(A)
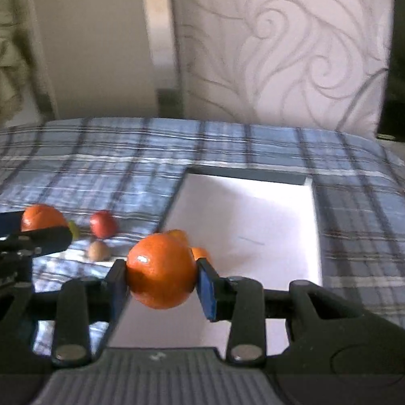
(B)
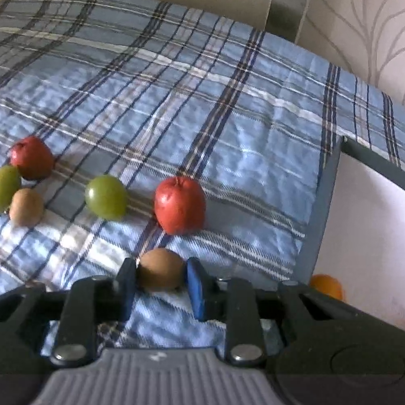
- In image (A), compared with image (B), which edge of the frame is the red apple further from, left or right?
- right
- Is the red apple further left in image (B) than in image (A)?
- no
